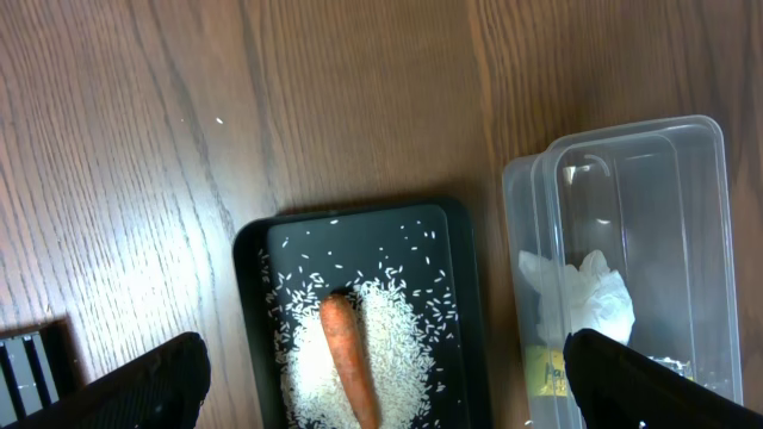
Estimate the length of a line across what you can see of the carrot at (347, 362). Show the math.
Physical size ≈ 2.5 cm
Edges: (335, 366), (363, 358)
Size in the image = √((363 − 335)² + (366 − 358)²) = 29 px
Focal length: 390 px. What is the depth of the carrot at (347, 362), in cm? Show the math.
Distance = focal length × physical size ÷ size in the image = 390 × 2.5 ÷ 29 = 33.6 cm
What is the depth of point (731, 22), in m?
0.366
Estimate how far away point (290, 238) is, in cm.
33.1
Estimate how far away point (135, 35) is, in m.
0.305
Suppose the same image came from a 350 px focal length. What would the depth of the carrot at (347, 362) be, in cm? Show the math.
Distance = focal length × physical size ÷ size in the image = 350 × 2.5 ÷ 29 = 30.2 cm
